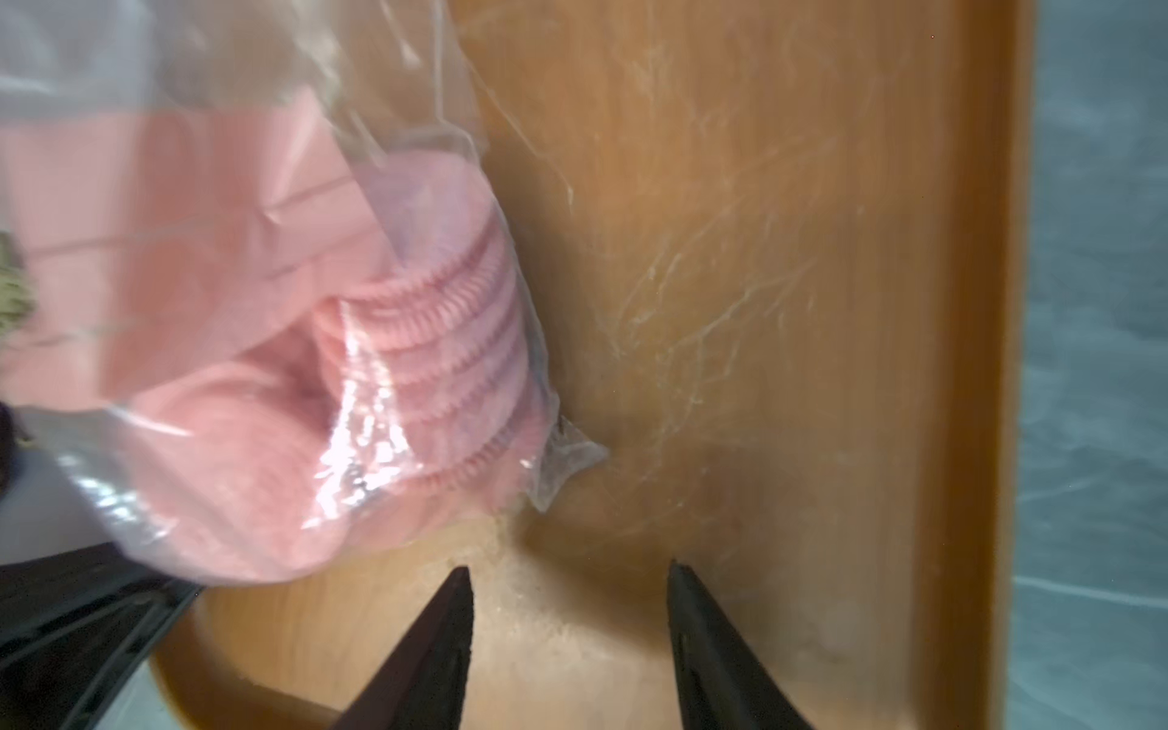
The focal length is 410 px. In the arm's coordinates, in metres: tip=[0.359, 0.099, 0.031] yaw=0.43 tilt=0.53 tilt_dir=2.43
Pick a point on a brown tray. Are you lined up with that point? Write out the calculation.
Brown tray: at (756, 168)
Going straight down, the gripper lands at: (584, 566)
Error right in the picture: about 0.041 m
Error up in the picture: about 0.091 m
Picture right, in the arm's axes = (cos(yaw), sin(yaw)) = (cos(0.43), sin(0.43)) = (0.909, 0.417)
Picture up, in the arm's axes = (-sin(yaw), cos(yaw)) = (-0.417, 0.909)
Move = error right * picture right + error up * picture up = 0.041 * (0.909, 0.417) + 0.091 * (-0.417, 0.909) = (-0.001, 0.100) m
New position = tip + move = (0.359, 0.099) + (-0.001, 0.100) = (0.358, 0.199) m
Distance to move = sqrt((-0.001)^2 + 0.100^2) = 0.100 m
Lined up (within 0.02 m)? 0.100 >= 0.02, so no
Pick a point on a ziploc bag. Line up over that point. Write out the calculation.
Ziploc bag: at (269, 427)
Going straight down, the gripper lands at: (584, 566)
Error right in the picture: about -0.052 m
Error up in the picture: about 0.037 m
Picture right, in the arm's axes = (cos(yaw), sin(yaw)) = (cos(0.43), sin(0.43)) = (0.909, 0.417)
Picture up, in the arm's axes = (-sin(yaw), cos(yaw)) = (-0.417, 0.909)
Move = error right * picture right + error up * picture up = -0.052 * (0.909, 0.417) + 0.037 * (-0.417, 0.909) = (-0.063, 0.012) m
New position = tip + move = (0.359, 0.099) + (-0.063, 0.012) = (0.296, 0.111) m
Distance to move = sqrt((-0.063)^2 + 0.012^2) = 0.064 m
Lined up before moving (within 0.02 m)? 0.064 >= 0.02, so no
